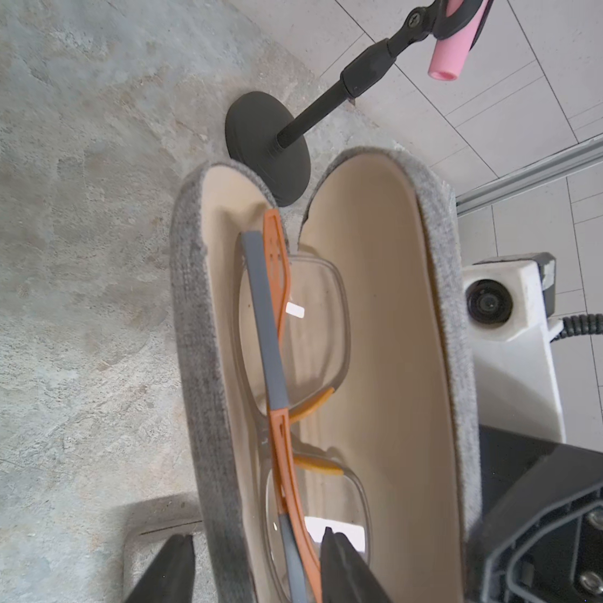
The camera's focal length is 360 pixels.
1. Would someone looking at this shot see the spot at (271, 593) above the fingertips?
no
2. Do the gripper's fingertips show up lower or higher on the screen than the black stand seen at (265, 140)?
lower
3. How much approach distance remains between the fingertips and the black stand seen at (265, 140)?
about 369mm
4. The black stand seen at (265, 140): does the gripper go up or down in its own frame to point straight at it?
up
